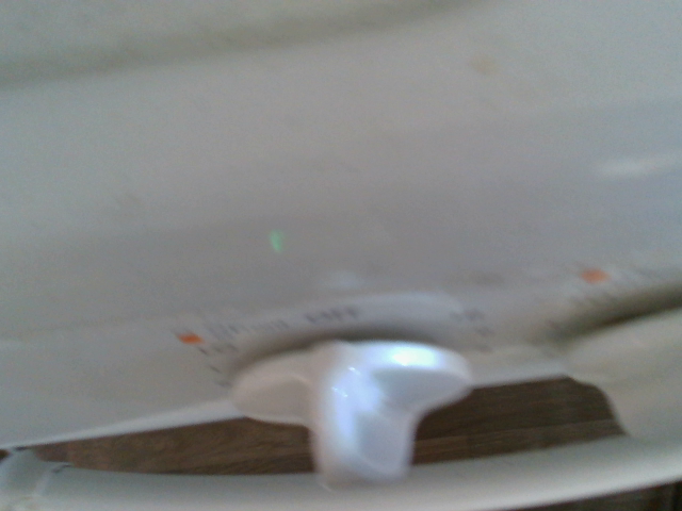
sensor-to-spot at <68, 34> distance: 9 cm.
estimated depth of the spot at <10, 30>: 9 cm.
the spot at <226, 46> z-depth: 8 cm.
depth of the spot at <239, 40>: 8 cm.
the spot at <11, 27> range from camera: 9 cm.
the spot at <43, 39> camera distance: 9 cm.
